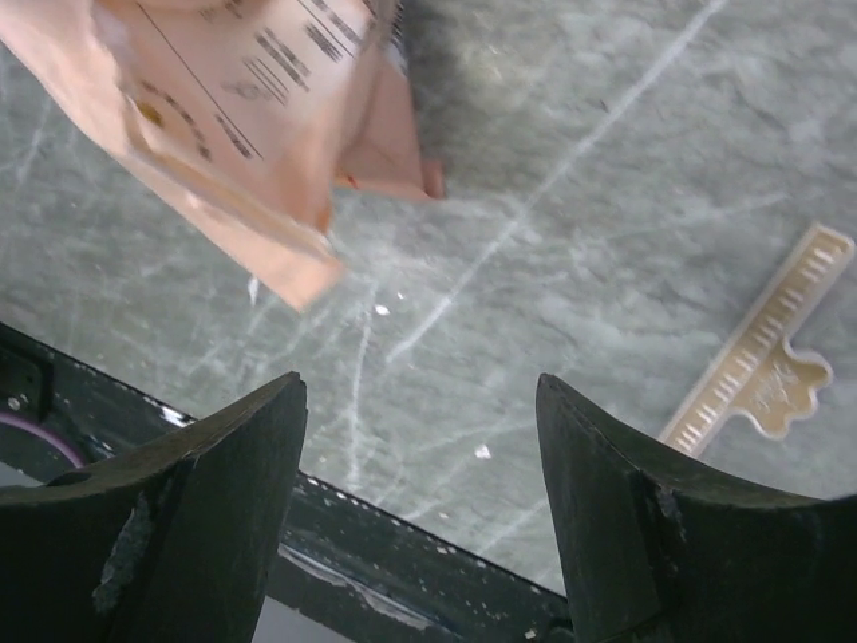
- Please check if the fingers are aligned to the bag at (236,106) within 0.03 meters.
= no
